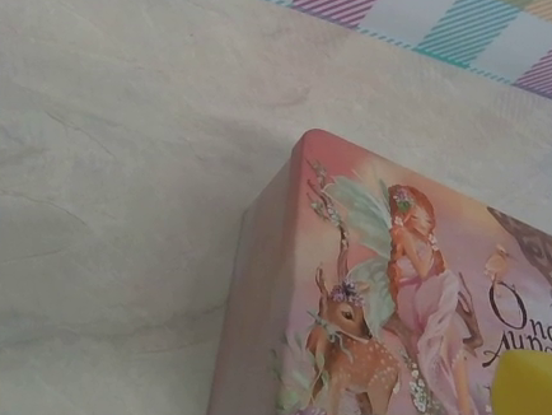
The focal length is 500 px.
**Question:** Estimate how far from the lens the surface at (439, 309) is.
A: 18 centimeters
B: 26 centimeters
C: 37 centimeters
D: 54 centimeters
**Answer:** B: 26 centimeters

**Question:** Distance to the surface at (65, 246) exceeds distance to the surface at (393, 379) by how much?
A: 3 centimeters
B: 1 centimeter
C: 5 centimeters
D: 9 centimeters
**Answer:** C: 5 centimeters

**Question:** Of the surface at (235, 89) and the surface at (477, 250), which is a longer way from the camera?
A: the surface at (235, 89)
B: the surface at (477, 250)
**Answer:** A: the surface at (235, 89)

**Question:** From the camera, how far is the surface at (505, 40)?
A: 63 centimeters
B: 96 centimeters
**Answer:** A: 63 centimeters

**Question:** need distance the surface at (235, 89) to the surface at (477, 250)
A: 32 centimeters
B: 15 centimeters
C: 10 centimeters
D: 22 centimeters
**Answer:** D: 22 centimeters

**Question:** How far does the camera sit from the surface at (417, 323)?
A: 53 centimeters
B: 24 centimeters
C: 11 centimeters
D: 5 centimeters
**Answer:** B: 24 centimeters

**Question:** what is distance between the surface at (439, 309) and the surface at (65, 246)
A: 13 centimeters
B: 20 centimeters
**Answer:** B: 20 centimeters

